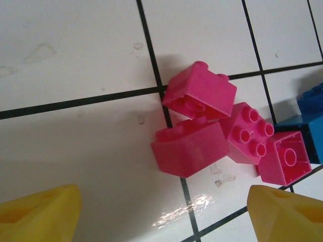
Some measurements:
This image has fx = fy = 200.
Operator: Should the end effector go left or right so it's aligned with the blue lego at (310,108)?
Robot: right
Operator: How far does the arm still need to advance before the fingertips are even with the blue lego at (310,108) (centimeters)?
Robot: 10 centimeters
